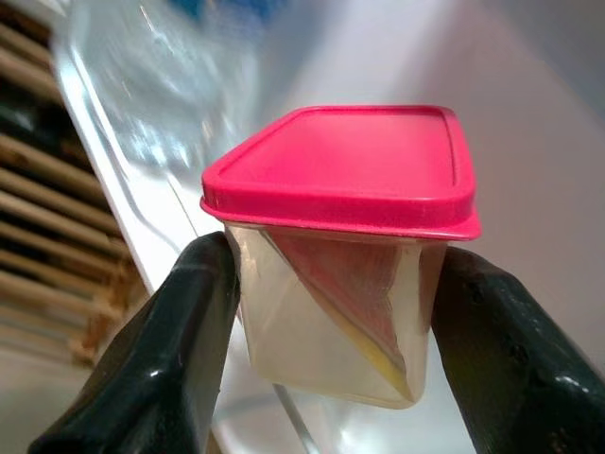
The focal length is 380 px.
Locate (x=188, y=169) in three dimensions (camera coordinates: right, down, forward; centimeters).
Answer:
(-6.6, -3.1, 22.5)

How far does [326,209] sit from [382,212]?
1.1 centimetres

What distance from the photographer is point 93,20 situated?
208mm

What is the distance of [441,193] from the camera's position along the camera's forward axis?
0.227 feet

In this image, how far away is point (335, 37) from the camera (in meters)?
0.184

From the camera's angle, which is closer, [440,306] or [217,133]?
[440,306]

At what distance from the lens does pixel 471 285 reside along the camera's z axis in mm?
75

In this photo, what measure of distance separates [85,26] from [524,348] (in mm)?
250

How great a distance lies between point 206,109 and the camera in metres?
0.205

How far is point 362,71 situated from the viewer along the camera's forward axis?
0.180 meters

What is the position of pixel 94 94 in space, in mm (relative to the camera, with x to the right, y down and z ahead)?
(-118, -73, 216)

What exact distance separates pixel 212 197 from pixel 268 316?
0.130 feet

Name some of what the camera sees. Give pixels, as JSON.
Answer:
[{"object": "box", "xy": [354, 246]}]

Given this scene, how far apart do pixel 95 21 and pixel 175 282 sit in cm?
20.1

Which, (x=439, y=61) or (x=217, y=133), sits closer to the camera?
(x=439, y=61)

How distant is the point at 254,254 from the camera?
9.1 centimetres

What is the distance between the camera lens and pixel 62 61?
0.216m

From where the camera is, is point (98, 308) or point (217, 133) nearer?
point (217, 133)
